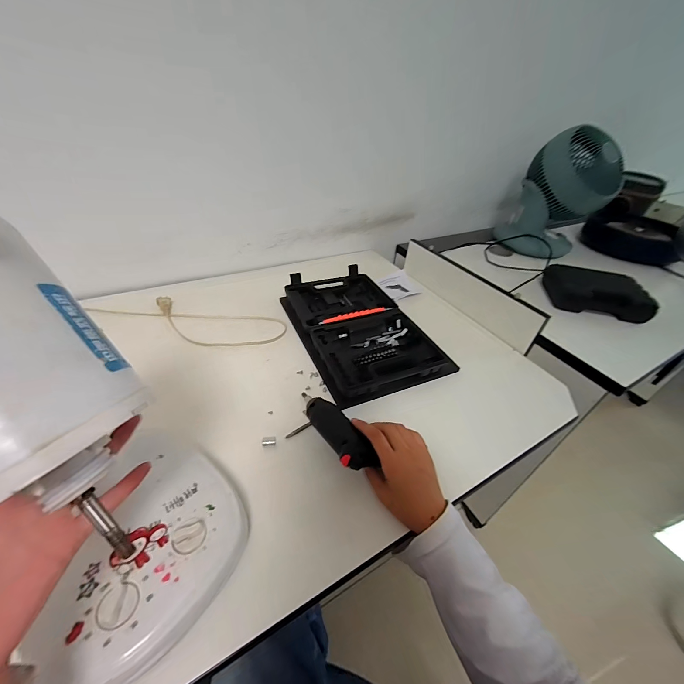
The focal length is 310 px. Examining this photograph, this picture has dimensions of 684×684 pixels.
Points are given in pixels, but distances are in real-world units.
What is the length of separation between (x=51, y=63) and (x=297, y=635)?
0.90 m

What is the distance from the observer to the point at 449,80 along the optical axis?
4.001 ft

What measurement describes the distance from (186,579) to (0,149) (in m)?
0.62

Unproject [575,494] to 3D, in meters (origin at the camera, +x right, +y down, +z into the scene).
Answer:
(0.907, 0.594, 1.194)

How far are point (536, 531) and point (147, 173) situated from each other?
1787 millimetres

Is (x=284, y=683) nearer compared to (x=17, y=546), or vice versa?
(x=17, y=546)

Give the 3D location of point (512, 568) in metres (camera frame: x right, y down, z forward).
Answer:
(0.733, 0.974, 1.322)

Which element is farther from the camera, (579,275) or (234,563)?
(579,275)

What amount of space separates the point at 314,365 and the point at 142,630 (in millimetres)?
375

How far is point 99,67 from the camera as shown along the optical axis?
0.53 metres

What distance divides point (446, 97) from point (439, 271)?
0.97m

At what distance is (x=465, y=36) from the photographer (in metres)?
1.13

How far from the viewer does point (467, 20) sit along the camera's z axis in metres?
1.10

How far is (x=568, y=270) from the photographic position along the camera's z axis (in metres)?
0.82

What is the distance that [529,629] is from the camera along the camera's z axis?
0.30m

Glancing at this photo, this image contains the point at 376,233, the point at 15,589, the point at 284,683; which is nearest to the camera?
the point at 15,589

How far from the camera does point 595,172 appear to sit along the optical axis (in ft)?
2.70

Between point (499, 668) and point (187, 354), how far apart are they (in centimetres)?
55.5

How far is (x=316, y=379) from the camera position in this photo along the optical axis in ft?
1.74

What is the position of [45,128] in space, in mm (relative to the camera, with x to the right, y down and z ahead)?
(-462, -332, 479)

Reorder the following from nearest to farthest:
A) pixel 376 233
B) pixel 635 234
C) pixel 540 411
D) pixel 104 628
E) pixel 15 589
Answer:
pixel 15 589
pixel 104 628
pixel 540 411
pixel 376 233
pixel 635 234

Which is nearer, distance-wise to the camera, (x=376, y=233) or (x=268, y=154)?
(x=268, y=154)

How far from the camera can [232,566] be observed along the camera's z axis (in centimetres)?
29.8
